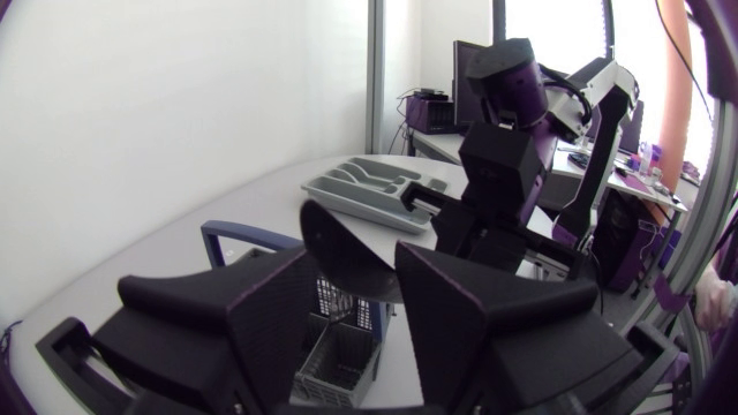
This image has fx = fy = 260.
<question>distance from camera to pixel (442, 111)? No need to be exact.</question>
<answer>approximately 141 cm</answer>
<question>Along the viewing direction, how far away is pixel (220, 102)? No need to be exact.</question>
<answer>approximately 69 cm</answer>
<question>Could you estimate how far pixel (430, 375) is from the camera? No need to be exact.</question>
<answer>approximately 7 cm</answer>
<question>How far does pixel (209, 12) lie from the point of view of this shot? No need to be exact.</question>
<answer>approximately 54 cm</answer>
